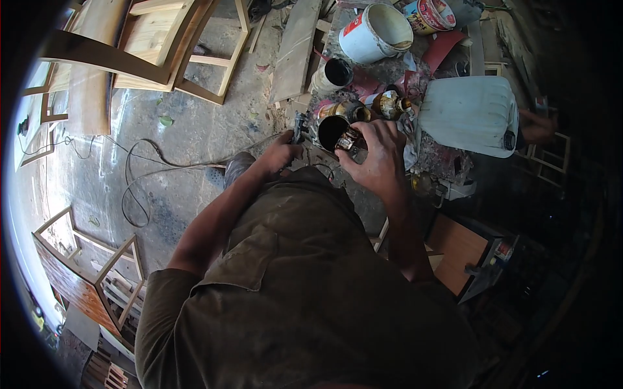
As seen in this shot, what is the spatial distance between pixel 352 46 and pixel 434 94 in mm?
404

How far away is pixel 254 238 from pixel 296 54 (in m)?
0.975

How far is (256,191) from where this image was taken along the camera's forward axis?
41.1 centimetres

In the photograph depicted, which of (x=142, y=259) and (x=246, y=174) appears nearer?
(x=246, y=174)

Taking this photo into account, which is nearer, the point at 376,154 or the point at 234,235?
the point at 376,154

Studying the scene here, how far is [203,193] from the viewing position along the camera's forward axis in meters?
1.207

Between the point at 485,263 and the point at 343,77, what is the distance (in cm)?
209.3

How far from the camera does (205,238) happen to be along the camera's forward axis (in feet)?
1.090

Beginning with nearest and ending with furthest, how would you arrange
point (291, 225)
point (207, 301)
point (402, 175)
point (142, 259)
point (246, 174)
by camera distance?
point (207, 301) → point (291, 225) → point (402, 175) → point (246, 174) → point (142, 259)

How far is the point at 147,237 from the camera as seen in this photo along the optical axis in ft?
3.861

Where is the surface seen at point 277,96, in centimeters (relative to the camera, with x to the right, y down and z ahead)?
(-19.5, -51.9, 96.5)

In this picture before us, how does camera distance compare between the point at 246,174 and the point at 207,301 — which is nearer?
the point at 207,301

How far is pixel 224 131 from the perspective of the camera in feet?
3.692

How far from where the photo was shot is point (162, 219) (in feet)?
3.893

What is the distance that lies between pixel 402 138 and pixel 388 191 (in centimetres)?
11.2

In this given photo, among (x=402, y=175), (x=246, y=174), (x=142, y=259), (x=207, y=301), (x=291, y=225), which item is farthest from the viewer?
(x=142, y=259)

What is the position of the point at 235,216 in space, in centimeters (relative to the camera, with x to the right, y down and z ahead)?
(-15.9, 4.7, 38.2)

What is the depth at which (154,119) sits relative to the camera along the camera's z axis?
3.250ft

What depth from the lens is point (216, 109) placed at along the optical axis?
3.546ft

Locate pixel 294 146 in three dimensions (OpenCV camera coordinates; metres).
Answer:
(-0.041, -0.101, 0.424)

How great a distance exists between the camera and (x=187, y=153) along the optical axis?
1116 millimetres

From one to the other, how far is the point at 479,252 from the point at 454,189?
745 mm

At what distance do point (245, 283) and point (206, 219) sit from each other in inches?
8.36
